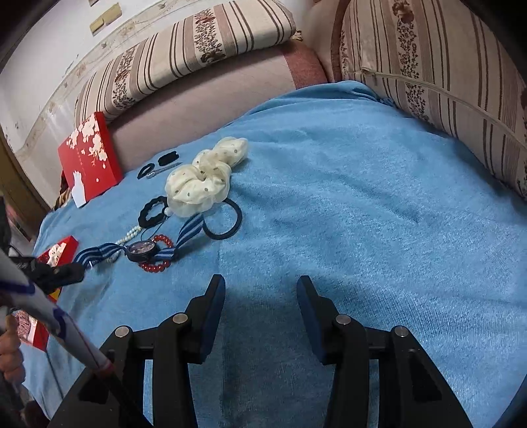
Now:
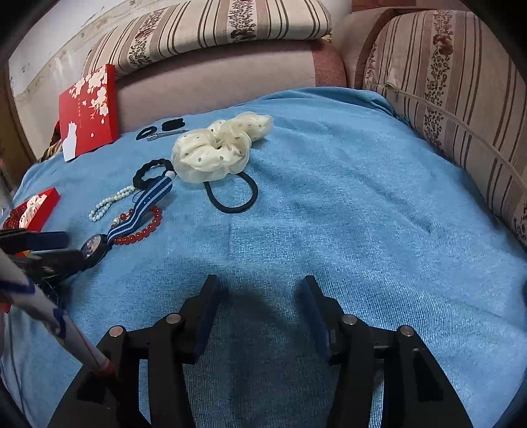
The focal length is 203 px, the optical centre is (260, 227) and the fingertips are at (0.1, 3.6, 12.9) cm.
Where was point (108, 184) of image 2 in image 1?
[118, 227]
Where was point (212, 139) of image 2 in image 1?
[198, 171]
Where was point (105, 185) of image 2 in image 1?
[116, 228]
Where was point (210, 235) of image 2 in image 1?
[204, 262]
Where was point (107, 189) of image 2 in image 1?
[118, 231]
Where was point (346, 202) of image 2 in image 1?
[321, 210]
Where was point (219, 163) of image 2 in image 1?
[205, 195]
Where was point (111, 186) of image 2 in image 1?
[120, 228]
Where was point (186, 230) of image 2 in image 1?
[186, 261]
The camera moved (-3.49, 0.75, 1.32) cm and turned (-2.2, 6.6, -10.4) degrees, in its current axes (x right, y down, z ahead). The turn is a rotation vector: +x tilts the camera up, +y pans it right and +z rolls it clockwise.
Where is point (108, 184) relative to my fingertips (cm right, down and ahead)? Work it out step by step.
Match in image 1: (118, 227)
Lens distortion: too large to triangulate
Depth by eye ≈ 23.0 cm
Right of the camera ≈ -22.1 cm
Down from the camera ≈ -6.2 cm
Offset = (right, down, depth) − fingertips = (-22.1, -6.2, 23.0) − (0.1, 3.6, 12.9) = (-22.2, -9.8, 10.1) cm
Between the fingers? no
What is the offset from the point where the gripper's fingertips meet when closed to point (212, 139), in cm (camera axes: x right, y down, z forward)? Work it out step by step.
Match in image 1: (198, 171)
Lens distortion: small
Without the rotation = (198, 171) rotated by (2.2, -6.6, 10.4) degrees = (183, 147)
Shift in x = 183 − 212 = -29 px
Pixels from centre = 183 − 260 = -77 px
Depth = (focal length × move right − pixels from centre × move ahead) ÷ shift = (203 × (-3.49) − (-77) × 1.32) ÷ (-29) = (-708.47 − (-101.64)) ÷ (-29) = -606.83 ÷ (-29) = 20.9 cm
Right of the camera ≈ -5.4 cm
Down from the camera ≈ -10.0 cm
Offset = (right, down, depth) − fingertips = (-5.4, -10.0, 20.9) − (0.1, 3.6, 12.9) = (-5.5, -13.6, 8.0) cm
Between the fingers? no
